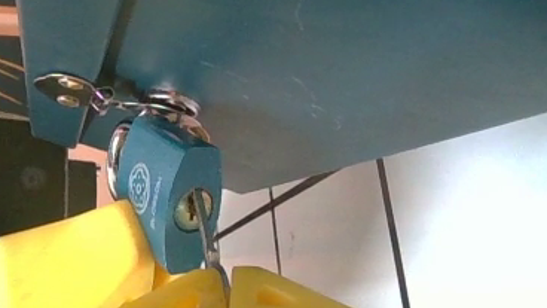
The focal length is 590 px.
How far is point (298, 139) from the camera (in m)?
0.133
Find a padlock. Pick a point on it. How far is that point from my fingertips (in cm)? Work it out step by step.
Where the fingertips would meet: pixel (228, 302), depth: about 9.3 cm
Padlock: pixel (167, 167), depth: about 10.7 cm
Ahead = object depth - fingertip depth = 10.7 - 9.3 = 1.4 cm
Right of the fingertips: about -1.1 cm
Down from the fingertips: about -1.9 cm
Distance = sqrt(ahead^2 + right^2 + down^2) = sqrt(1.4^2 + (-1.1)^2 + (-1.9)^2) = 2.6 cm
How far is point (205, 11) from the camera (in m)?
0.090
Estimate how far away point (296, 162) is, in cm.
14.8
